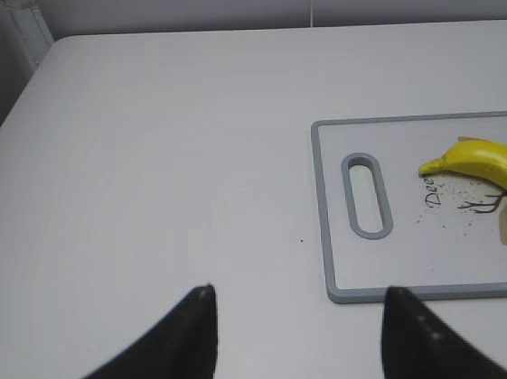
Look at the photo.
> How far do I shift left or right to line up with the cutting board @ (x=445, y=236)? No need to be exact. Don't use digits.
one hundred thirty-five millimetres to the right
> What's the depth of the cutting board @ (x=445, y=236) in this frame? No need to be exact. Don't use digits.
four hundred two millimetres
